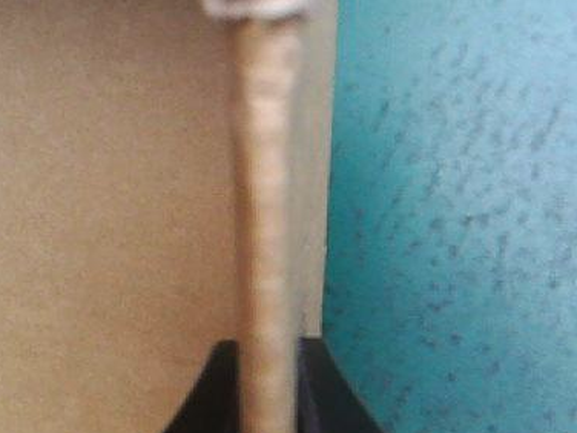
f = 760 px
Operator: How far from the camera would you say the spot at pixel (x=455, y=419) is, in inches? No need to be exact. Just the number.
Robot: 9
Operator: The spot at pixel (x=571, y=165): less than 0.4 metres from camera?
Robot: yes
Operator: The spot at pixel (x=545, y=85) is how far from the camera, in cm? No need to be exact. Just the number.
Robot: 24
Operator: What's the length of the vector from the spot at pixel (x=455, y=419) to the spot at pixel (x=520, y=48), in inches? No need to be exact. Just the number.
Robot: 5
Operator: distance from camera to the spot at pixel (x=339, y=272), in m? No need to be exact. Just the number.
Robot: 0.24
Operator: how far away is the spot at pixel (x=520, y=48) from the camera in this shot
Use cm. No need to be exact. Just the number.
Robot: 24
